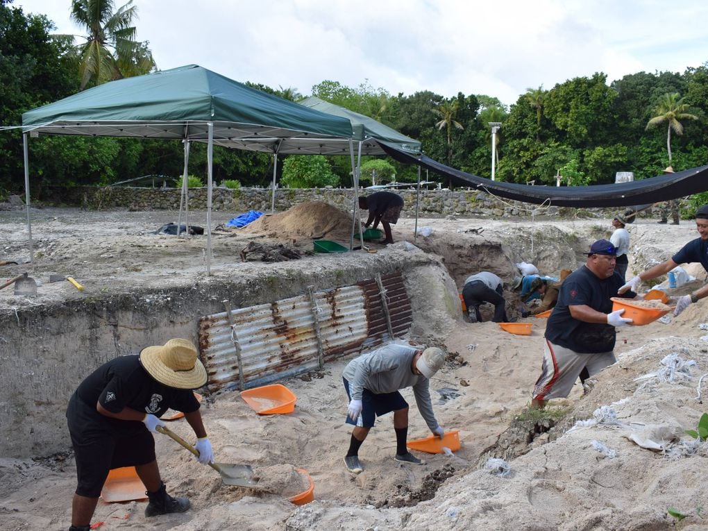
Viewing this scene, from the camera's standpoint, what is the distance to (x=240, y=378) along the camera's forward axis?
19.1ft

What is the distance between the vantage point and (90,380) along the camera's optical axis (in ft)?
11.1

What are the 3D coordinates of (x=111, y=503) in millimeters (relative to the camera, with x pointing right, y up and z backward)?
(-1561, -1532, -3909)

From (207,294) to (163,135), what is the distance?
4289 millimetres

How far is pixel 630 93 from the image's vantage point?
33.0 meters

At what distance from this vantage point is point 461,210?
59.2ft

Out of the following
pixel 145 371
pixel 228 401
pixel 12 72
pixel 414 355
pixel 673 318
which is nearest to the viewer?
pixel 145 371

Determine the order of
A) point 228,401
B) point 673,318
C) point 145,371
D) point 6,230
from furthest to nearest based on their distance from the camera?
point 6,230 > point 673,318 > point 228,401 > point 145,371

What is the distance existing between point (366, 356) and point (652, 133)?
3241 cm

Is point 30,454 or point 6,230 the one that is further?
point 6,230

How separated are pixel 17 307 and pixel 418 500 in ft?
10.9

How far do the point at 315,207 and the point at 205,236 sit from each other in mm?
1947

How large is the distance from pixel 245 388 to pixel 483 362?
113 inches

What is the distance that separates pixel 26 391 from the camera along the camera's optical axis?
458 centimetres

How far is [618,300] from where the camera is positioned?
237 inches

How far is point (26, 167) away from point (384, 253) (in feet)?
14.9

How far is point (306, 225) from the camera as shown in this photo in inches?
396

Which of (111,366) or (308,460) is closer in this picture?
(111,366)

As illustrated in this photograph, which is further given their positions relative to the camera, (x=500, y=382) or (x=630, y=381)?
(x=500, y=382)

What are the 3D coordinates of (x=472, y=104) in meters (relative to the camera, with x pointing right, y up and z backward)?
(7.11, 9.67, -36.23)

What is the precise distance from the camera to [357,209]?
8.69 meters

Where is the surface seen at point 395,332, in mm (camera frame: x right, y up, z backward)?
(540, -855, -7756)

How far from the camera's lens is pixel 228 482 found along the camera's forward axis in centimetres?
383
